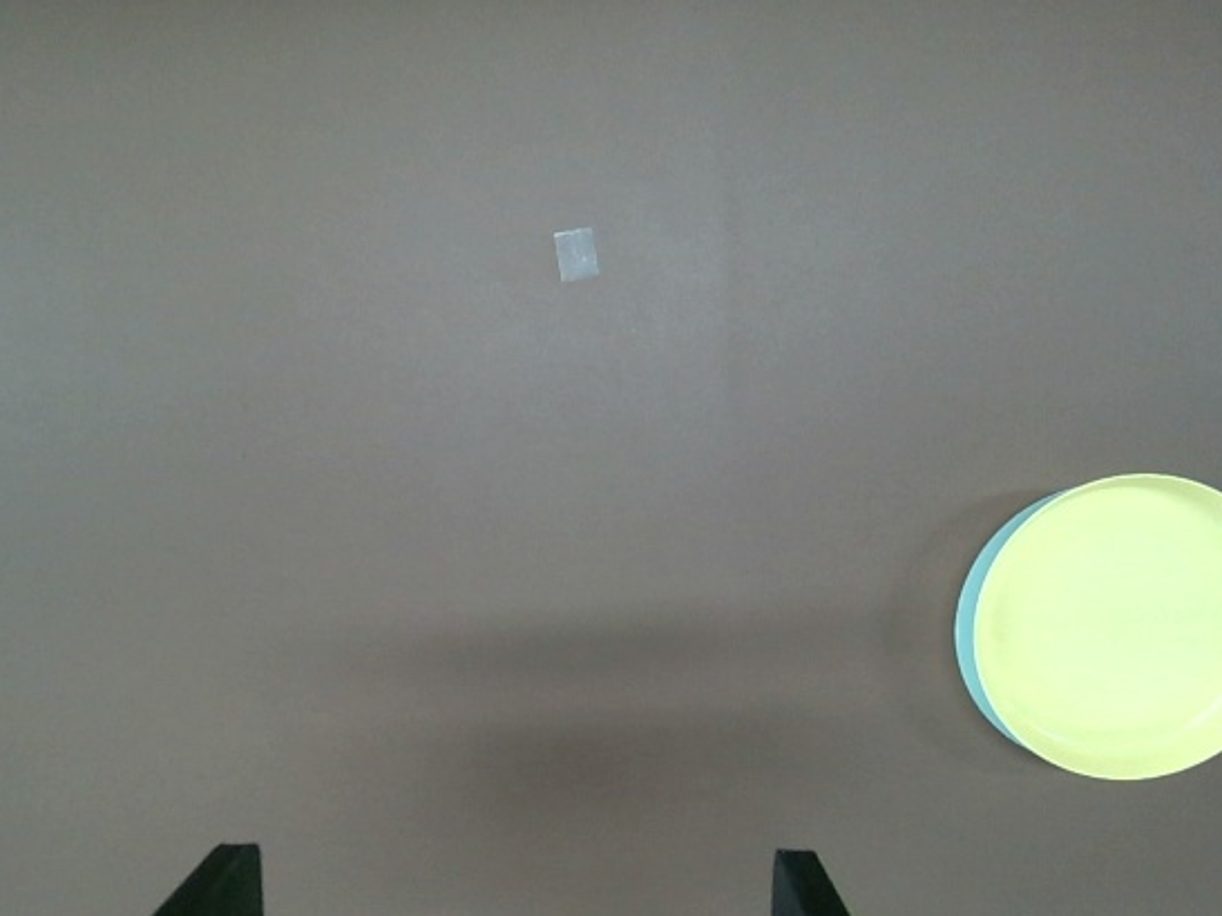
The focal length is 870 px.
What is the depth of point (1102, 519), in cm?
52.0
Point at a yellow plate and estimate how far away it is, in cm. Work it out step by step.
Pixel: (1131, 599)
Edges: (1128, 476), (1128, 778)
Span in pixels = 778 − 476 = 302 px
True span ≈ 18.7 cm
Depth = focal length × true span ÷ span in pixels = 870 × 18.7 ÷ 302 = 53.9 cm
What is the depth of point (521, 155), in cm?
52.1
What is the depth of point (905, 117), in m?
0.504
